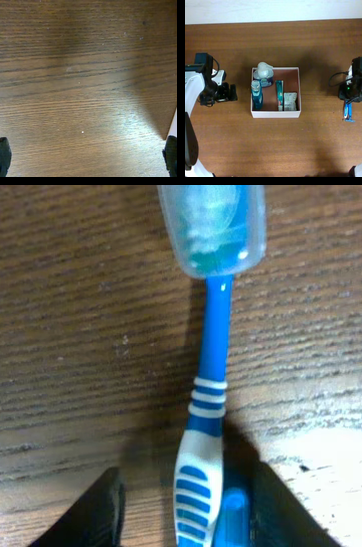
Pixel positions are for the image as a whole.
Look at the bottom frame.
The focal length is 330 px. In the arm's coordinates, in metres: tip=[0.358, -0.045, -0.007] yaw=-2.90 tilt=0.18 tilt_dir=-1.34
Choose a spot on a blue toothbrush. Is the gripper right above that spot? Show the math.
Blue toothbrush: pixel (208, 386)
Spot straight below the gripper: (172, 484)
Gap right in the picture ≈ 0.010 m
Gap up in the picture ≈ 0.032 m
Picture right, in the arm's axes = (cos(yaw), sin(yaw)) = (cos(-2.90), sin(-2.90)) = (-0.971, -0.239)
Picture up, in the arm's axes = (-sin(yaw), cos(yaw)) = (0.239, -0.971)
Move = gap right · picture right + gap up · picture up = 0.010 · (-0.971, -0.239) + 0.032 · (0.239, -0.971) = (-0.002, -0.033) m
New position = tip + move = (0.358, -0.045) + (-0.002, -0.033) = (0.356, -0.078) m
Distance to move = √((-0.002)² + (-0.033)²) = 0.033 m
Lined up (within 0.02 m)? 0.033 ≥ 0.02, so no
